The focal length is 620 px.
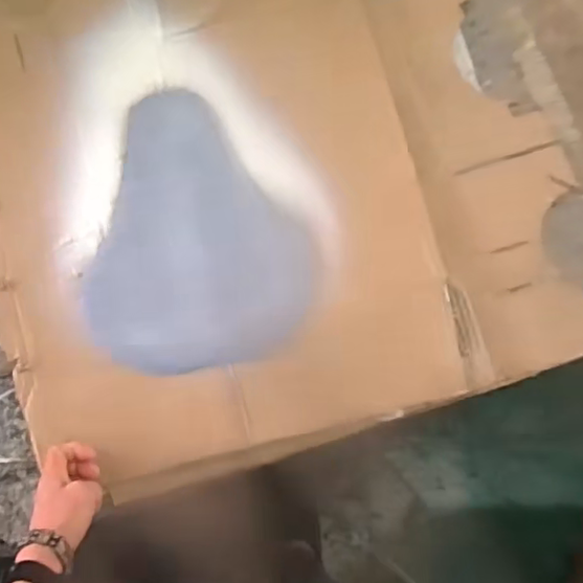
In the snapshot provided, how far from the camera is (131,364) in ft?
2.157

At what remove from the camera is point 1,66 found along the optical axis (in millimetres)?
696

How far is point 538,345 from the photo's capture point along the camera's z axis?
0.756 metres

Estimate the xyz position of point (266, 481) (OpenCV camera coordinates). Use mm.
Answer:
(-65, 434, 1385)

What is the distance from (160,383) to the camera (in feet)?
2.178

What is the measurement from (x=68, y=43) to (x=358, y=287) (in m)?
0.439

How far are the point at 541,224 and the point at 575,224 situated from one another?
56 mm

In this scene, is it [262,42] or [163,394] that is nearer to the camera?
[163,394]

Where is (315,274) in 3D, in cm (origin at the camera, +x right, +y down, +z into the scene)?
(1.8, -1.5, 70.7)

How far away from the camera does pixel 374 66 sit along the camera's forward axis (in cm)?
77.2

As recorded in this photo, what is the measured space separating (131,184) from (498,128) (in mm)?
429

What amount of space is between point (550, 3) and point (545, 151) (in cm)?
22.1

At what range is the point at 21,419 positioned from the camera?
632mm

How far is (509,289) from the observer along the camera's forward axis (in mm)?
752

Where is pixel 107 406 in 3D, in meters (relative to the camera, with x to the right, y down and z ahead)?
(-0.204, 0.128, 0.645)

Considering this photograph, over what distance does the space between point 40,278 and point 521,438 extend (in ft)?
4.227

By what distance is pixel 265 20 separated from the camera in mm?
784

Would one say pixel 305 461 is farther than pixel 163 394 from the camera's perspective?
Yes

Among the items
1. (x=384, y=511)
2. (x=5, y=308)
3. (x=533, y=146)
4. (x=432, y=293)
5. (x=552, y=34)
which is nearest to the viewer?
(x=5, y=308)

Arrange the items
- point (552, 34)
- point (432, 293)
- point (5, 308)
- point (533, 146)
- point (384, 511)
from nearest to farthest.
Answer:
point (5, 308)
point (432, 293)
point (533, 146)
point (552, 34)
point (384, 511)

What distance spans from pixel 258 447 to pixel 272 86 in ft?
1.365

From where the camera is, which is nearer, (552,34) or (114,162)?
(114,162)

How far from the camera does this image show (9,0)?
2.305ft
